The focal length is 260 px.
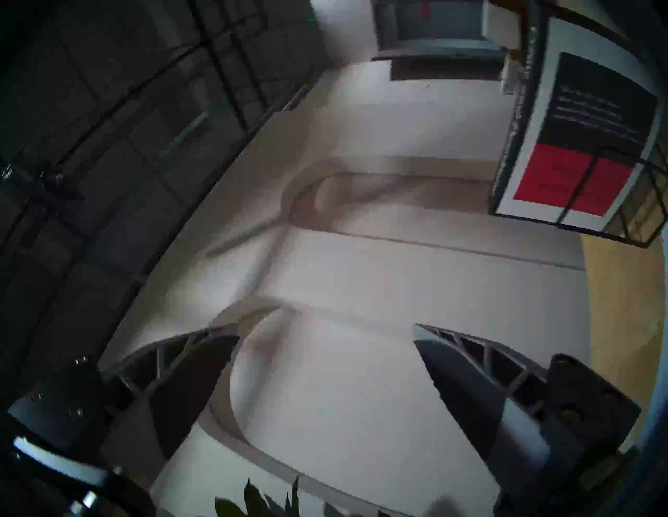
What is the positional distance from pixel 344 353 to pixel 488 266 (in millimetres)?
887

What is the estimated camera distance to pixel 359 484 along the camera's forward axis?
1014 millimetres

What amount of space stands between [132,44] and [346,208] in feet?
6.471

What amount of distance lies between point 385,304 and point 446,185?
3.728ft

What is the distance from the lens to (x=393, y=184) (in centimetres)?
197.9

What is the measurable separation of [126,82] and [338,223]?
5.956ft

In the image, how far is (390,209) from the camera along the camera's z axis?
1.855 metres

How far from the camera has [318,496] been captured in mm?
891

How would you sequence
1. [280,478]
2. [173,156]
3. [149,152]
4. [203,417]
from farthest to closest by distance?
1. [173,156]
2. [149,152]
3. [203,417]
4. [280,478]

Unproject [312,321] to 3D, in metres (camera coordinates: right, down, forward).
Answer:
(-0.099, 0.390, 1.525)

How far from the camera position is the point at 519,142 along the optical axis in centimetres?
23.7

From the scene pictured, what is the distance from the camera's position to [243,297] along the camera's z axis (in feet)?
4.992

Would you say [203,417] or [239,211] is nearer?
[203,417]

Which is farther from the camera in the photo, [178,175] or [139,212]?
[178,175]

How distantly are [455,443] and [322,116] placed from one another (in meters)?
2.807

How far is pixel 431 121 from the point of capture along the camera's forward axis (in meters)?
2.026

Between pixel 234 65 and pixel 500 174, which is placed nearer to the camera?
pixel 500 174

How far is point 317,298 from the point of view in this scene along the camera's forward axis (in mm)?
1386

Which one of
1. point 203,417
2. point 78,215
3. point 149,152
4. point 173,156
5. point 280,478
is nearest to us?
point 280,478

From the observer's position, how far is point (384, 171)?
6.637 ft

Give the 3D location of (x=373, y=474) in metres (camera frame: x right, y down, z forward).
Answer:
(0.207, 1.001, 1.029)

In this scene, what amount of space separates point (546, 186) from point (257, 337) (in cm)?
158.5

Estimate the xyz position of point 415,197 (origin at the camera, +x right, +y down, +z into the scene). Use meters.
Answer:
(0.651, -0.446, 1.857)
